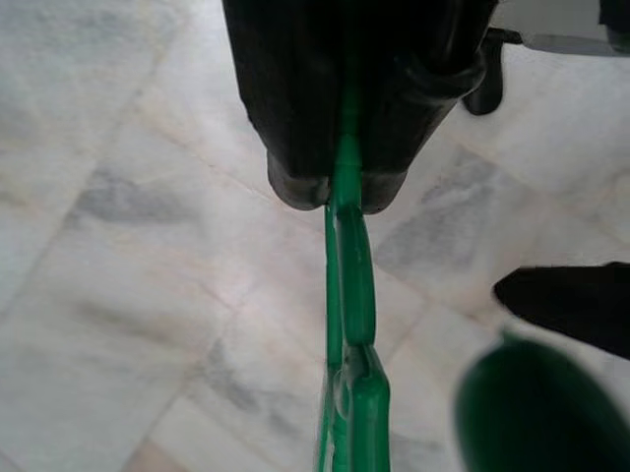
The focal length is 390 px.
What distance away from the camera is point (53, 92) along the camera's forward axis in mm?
597

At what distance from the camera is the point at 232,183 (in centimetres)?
62.9

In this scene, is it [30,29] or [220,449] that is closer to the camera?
[30,29]

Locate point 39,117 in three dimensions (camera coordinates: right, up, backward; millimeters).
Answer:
(-427, 193, -605)

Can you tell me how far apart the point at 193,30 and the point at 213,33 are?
0.098 ft

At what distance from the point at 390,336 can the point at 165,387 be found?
402 mm

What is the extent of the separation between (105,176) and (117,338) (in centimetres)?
27.5

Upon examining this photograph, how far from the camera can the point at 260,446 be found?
70.6cm

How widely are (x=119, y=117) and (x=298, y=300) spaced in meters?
0.40

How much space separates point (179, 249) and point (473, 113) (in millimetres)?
517

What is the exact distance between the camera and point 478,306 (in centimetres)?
66.2

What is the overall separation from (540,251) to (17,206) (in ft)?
2.81

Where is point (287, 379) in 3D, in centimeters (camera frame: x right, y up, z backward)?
(-4.7, -24.0, -68.4)

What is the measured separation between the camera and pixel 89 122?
1.990 ft

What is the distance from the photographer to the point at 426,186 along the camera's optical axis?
0.63 metres

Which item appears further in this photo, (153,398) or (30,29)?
(153,398)

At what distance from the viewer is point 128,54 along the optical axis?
587 mm

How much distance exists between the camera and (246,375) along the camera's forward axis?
68.2cm

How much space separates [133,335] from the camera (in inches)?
26.35

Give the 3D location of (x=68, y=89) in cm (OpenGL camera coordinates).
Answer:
(-37.8, 23.2, -59.7)
